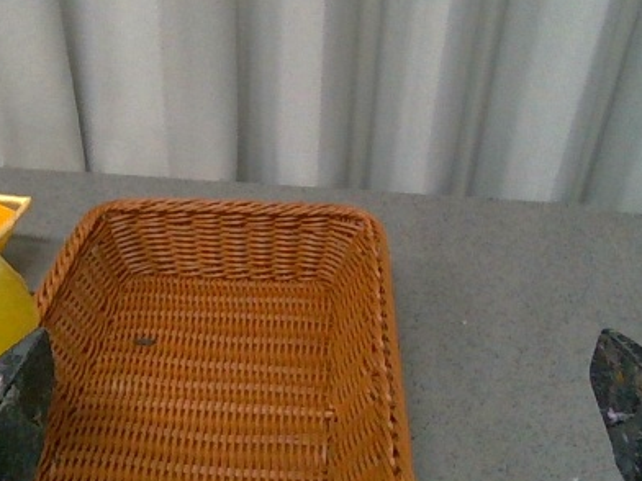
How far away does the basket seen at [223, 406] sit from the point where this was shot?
The depth is 17.2 in.
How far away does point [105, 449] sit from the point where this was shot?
The depth is 15.7 in.
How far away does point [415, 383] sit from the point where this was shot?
The depth is 19.1 in.
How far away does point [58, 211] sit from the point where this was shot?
The depth is 25.9 in.
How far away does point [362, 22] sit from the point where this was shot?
The depth is 25.8 in.
